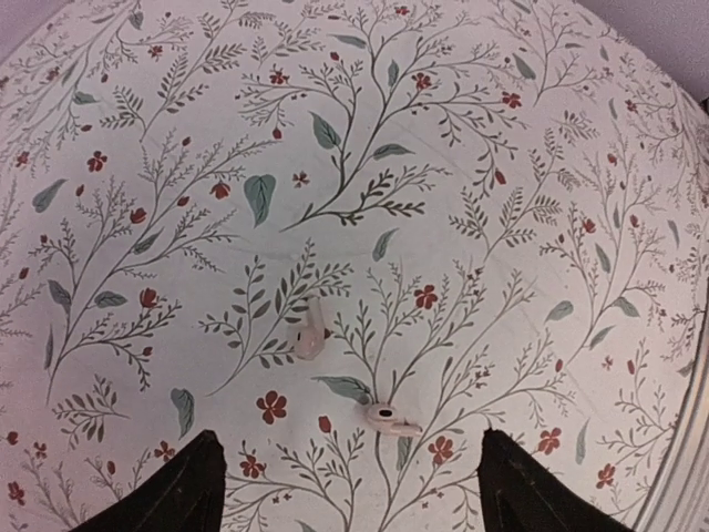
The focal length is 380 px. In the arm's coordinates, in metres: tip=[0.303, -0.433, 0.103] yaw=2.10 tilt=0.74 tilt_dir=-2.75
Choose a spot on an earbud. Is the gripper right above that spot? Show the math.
Earbud: at (382, 416)
Spot straight below the gripper: (330, 412)
Gap right in the picture ≈ 0.029 m
Gap up in the picture ≈ -0.003 m
Picture right, in the arm's axes = (cos(yaw), sin(yaw)) = (cos(2.10), sin(2.10)) = (-0.505, 0.863)
Picture up, in the arm's axes = (-sin(yaw), cos(yaw)) = (-0.863, -0.505)
Move = gap right × picture right + gap up × picture up = 0.029 × (-0.505, 0.863) + (-0.003) × (-0.863, -0.505) = (-0.012, 0.027) m
New position = tip + move = (0.303, -0.433) + (-0.012, 0.027) = (0.291, -0.406) m
Length of the move = √((-0.012)² + 0.027²) = 0.030 m
Lined up (within 0.02 m)? 0.030 ≥ 0.02, so no
